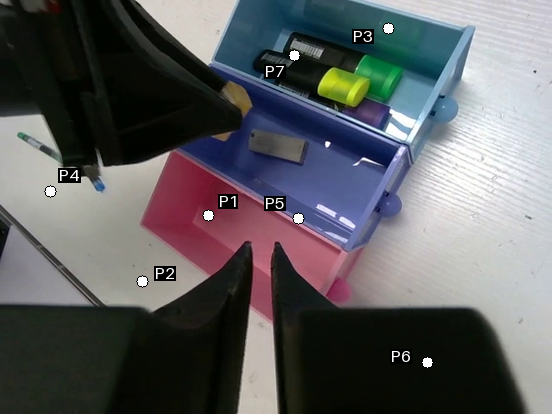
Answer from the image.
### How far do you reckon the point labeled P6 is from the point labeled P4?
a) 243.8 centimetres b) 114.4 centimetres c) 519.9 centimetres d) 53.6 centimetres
d

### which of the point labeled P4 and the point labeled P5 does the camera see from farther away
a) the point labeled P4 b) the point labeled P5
a

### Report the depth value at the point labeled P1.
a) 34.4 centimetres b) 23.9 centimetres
a

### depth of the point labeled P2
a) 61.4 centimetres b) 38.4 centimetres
b

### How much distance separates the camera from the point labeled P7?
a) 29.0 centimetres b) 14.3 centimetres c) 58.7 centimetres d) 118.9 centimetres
a

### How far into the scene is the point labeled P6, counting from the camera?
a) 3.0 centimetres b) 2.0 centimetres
a

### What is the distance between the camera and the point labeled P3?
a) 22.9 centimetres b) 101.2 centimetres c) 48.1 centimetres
a

